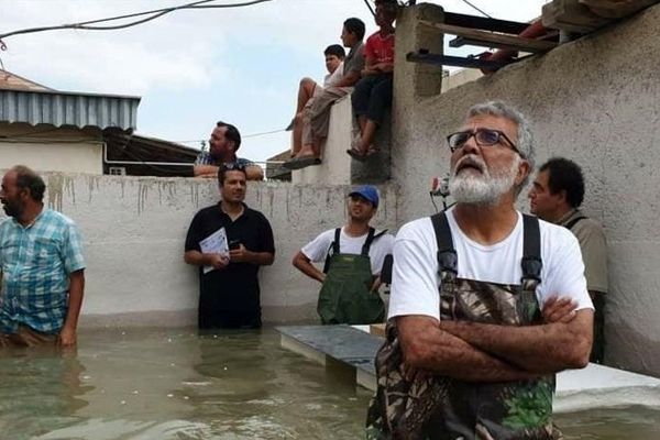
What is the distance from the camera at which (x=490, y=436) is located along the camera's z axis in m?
2.21

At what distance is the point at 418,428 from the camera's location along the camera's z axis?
7.48 feet

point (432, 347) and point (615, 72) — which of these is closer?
point (432, 347)

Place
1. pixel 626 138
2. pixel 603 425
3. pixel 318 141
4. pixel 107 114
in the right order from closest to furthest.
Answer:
pixel 603 425, pixel 626 138, pixel 318 141, pixel 107 114

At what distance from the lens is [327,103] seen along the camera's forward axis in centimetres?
921

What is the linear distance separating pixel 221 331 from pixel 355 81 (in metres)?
3.44

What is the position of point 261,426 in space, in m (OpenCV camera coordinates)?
(-0.36, 1.07, 4.17)

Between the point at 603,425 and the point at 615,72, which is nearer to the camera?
the point at 603,425

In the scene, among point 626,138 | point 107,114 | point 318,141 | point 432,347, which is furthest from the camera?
point 107,114

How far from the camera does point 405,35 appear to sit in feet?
26.2

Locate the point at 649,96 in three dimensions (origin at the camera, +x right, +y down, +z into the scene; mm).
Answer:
(1926, -746, 4840)

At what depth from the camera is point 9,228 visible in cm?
596

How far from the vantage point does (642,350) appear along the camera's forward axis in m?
4.94

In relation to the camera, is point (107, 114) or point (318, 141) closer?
point (318, 141)

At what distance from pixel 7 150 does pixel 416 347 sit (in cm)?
1359

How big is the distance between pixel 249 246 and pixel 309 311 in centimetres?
111

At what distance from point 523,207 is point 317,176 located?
13.9 feet

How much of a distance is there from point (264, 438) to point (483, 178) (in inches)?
82.9

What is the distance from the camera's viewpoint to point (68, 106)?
13867 mm

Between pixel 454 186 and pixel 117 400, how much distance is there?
3041 mm

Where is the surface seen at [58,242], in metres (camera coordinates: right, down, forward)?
(-1.99, 0.17, 5.88)

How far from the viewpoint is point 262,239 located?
7.29 metres

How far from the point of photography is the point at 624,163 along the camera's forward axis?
5074 millimetres
